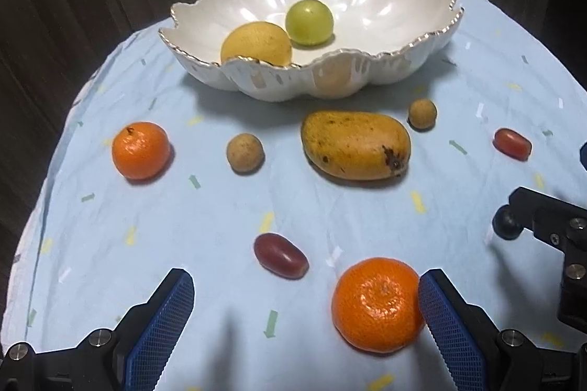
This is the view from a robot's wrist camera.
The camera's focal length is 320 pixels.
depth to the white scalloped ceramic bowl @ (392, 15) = 31.5 centimetres
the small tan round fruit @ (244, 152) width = 2.5 centimetres
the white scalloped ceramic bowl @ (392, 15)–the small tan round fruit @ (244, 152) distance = 24.2 centimetres
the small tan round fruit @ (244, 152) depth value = 21.0 centimetres
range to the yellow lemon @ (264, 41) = 23.2 centimetres
